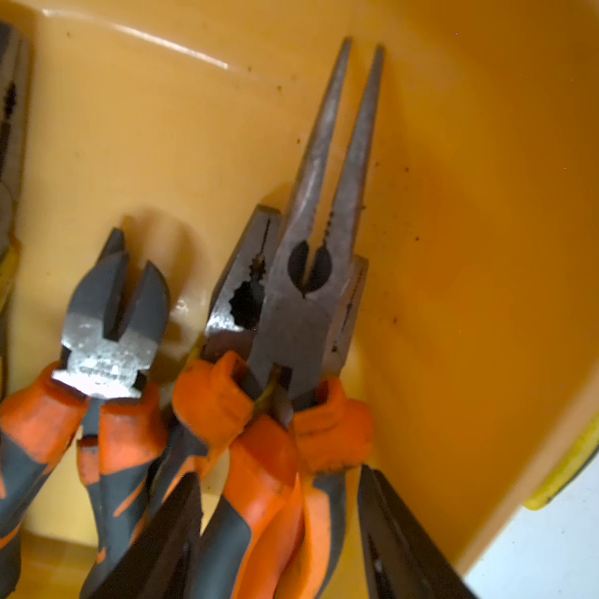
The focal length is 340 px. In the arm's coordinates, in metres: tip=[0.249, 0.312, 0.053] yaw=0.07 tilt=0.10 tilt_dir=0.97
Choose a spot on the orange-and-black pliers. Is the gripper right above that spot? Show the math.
Orange-and-black pliers: at (90, 390)
Spot straight below the gripper: (290, 476)
Offset right in the image ≈ -0.059 m
Offset up in the image ≈ 0.021 m
Image right, in the arm's axes = (cos(yaw), sin(yaw)) = (cos(0.07), sin(0.07)) = (0.998, 0.070)
Image up, in the arm's axes = (-sin(yaw), cos(yaw)) = (-0.070, 0.998)
Move = offset right * image right + offset up * image up = -0.059 * (0.998, 0.070) + 0.021 * (-0.070, 0.998) = (-0.060, 0.017) m
Target = tip + move = (0.249, 0.312) + (-0.060, 0.017) = (0.189, 0.329) m
Length of the move = sqrt((-0.060)^2 + 0.017^2) = 0.062 m
Lined up (within 0.02 m)? 0.062 >= 0.02, so no
